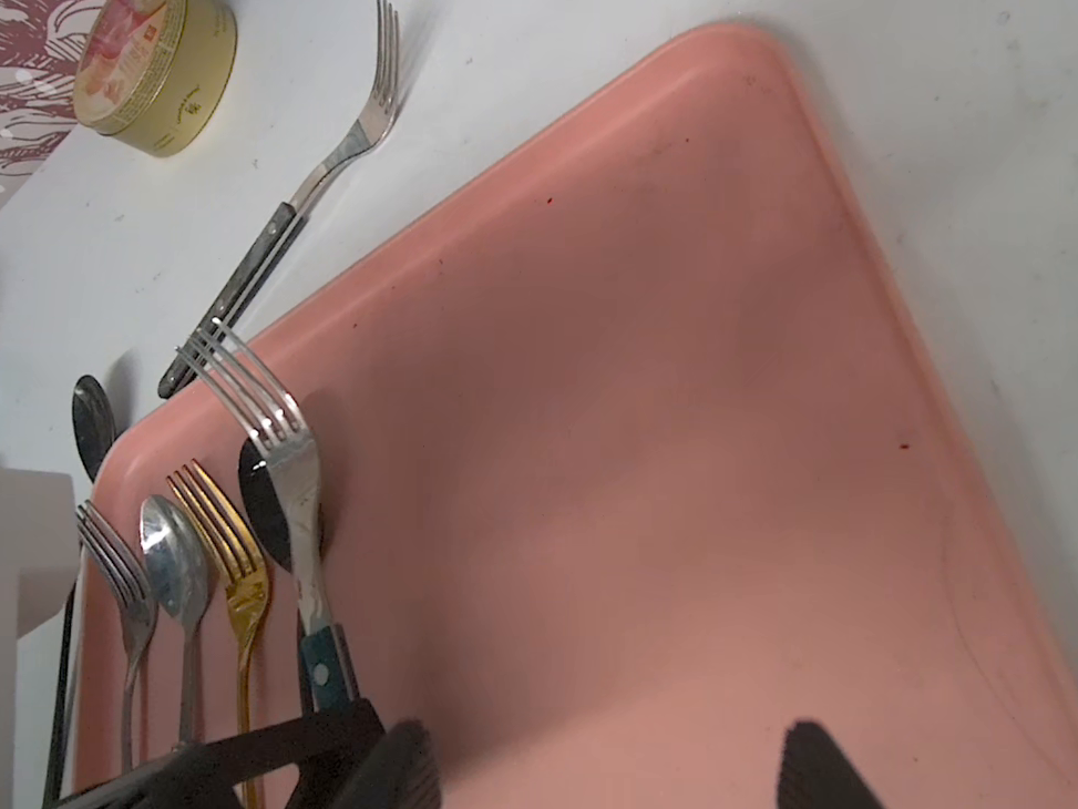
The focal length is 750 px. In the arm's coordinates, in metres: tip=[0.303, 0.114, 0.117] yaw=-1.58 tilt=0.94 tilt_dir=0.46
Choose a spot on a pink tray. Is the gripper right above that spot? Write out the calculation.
Pink tray: at (670, 540)
Where the gripper would land: (836, 697)
Offset right in the picture: about -0.043 m
Offset up in the picture: about 0.037 m
Picture right, in the arm's axes = (cos(yaw), sin(yaw)) = (cos(-1.58), sin(-1.58)) = (-0.009, -1.000)
Picture up, in the arm's axes = (-sin(yaw), cos(yaw)) = (1.000, -0.009)
Move = offset right * picture right + offset up * picture up = -0.043 * (-0.009, -1.000) + 0.037 * (1.000, -0.009) = (0.037, 0.043) m
Goal = tip + move = (0.303, 0.114) + (0.037, 0.043) = (0.340, 0.157) m
Distance to move = sqrt(0.037^2 + 0.043^2) = 0.057 m
Lined up (within 0.02 m)? 0.057 >= 0.02, so no
